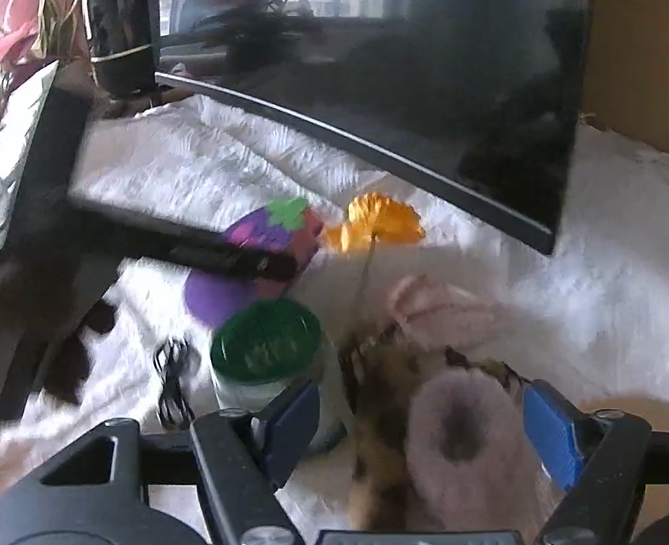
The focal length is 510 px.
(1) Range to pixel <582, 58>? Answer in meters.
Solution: 0.226 m
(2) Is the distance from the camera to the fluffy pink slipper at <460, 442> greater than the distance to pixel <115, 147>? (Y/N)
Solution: N
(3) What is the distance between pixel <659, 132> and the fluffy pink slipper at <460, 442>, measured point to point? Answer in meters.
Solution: 0.279 m
